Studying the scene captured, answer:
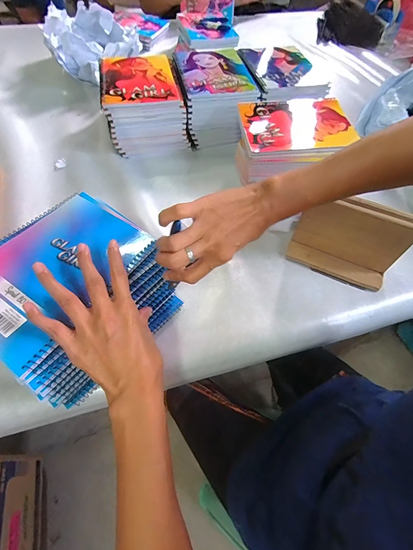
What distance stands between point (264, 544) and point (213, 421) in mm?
166

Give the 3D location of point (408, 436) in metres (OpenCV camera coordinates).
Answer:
(0.172, 0.137, 0.233)

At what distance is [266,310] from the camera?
0.415m

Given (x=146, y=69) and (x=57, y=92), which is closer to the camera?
(x=146, y=69)

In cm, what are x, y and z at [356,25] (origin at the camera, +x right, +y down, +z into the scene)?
(55.1, -91.9, 100.7)

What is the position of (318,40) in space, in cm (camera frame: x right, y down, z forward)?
(41.2, -86.5, 100.7)

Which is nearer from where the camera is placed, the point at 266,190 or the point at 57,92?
the point at 266,190

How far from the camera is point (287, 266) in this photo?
1.536ft

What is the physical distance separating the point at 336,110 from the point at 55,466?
1.336m

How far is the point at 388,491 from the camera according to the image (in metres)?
0.208

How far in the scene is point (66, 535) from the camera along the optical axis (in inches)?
36.04

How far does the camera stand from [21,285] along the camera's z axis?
0.976ft

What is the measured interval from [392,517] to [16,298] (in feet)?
1.224

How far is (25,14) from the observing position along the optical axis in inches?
73.37

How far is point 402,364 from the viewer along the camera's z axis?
1.232 m

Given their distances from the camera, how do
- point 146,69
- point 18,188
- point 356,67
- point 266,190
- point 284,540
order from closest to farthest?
point 266,190 → point 284,540 → point 18,188 → point 146,69 → point 356,67

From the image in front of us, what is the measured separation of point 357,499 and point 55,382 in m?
0.299

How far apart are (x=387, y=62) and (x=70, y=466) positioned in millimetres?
1835

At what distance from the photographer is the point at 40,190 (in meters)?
0.540

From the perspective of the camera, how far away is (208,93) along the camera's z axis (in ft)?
1.808

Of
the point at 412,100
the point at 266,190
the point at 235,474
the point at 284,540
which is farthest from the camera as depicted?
the point at 412,100

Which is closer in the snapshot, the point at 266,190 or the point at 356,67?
the point at 266,190

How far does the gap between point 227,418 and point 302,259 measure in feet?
1.022
